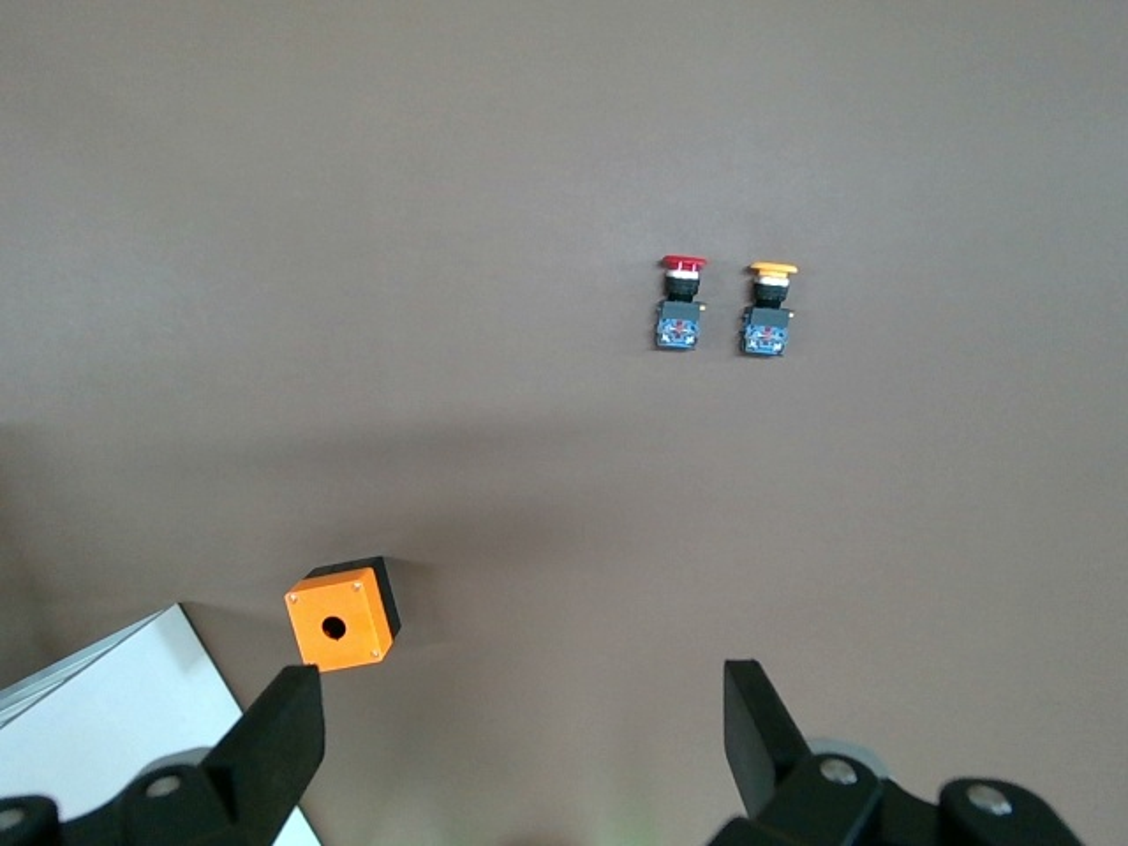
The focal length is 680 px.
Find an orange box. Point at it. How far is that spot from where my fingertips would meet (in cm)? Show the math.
Where the fingertips would meet: pixel (523, 674), depth ≈ 16.4 cm
Orange box: pixel (342, 607), depth ≈ 59.4 cm
Forward = object depth - fingertip depth = 59.4 - 16.4 = 43.0 cm
Right of the fingertips ≈ -18.6 cm
Down from the fingertips ≈ 9.9 cm
Total distance = sqrt(forward^2 + right^2 + down^2) = sqrt(43.0^2 + (-18.6)^2 + 9.9^2) = 47.9 cm
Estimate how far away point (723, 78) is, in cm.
56.9
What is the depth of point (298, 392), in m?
0.63
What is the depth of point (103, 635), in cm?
67.2
